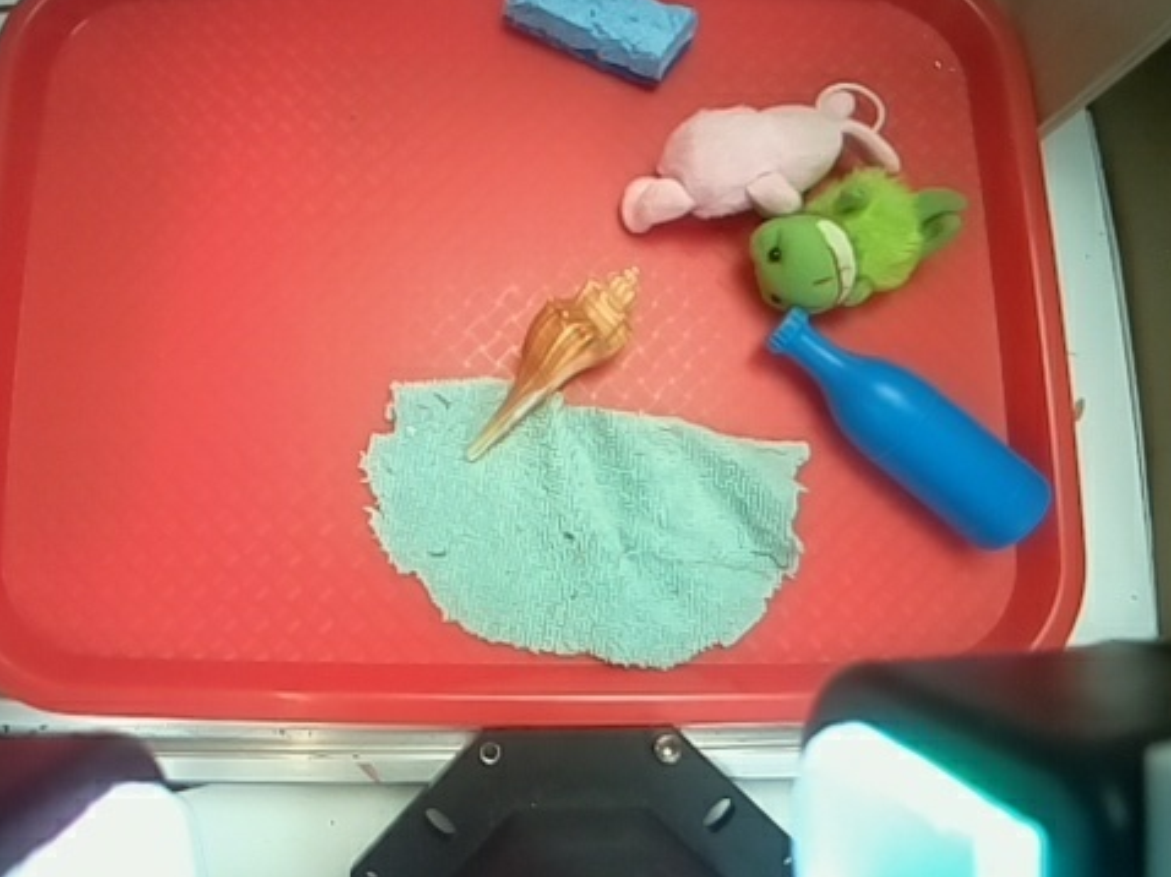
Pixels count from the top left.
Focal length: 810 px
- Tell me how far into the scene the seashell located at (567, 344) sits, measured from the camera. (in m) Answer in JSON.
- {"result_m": 0.276}
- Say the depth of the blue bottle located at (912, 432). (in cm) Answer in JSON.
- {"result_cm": 27.3}
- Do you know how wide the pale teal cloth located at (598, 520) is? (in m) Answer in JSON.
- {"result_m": 0.089}
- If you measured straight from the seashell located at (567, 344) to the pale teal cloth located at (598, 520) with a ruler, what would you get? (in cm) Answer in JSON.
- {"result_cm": 6.5}
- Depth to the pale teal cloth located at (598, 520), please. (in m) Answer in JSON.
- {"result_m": 0.293}
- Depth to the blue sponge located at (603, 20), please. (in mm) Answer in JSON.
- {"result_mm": 299}
